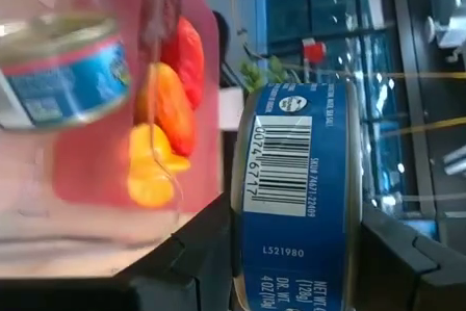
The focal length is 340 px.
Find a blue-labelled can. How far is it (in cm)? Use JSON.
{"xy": [296, 191], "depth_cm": 8.4}
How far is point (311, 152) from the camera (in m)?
0.087
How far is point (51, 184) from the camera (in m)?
0.246
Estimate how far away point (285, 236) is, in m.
0.084
